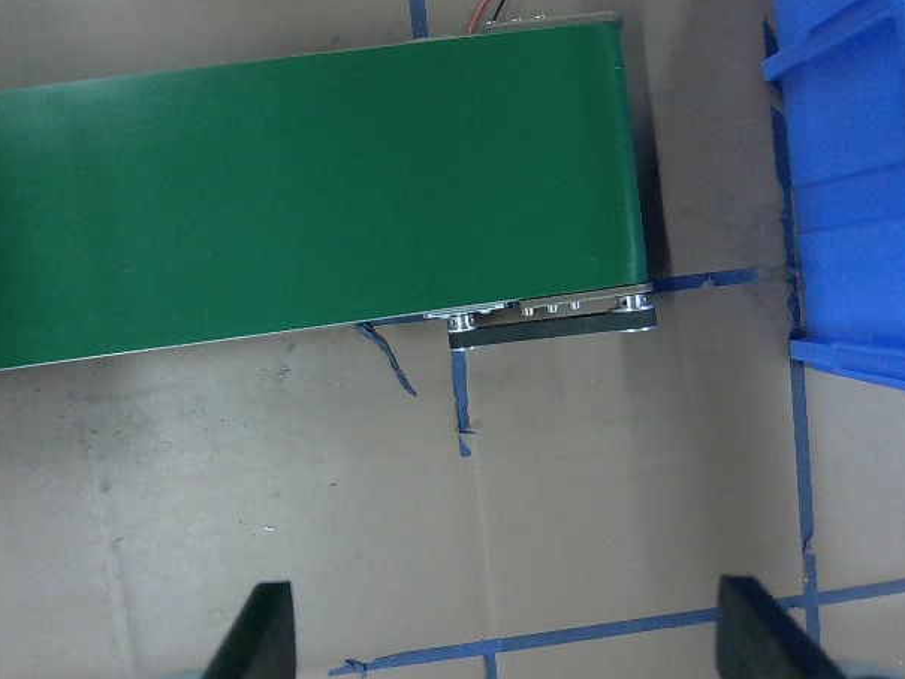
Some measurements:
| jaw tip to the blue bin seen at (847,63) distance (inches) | 15.1 |
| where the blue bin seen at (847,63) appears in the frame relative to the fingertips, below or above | above |
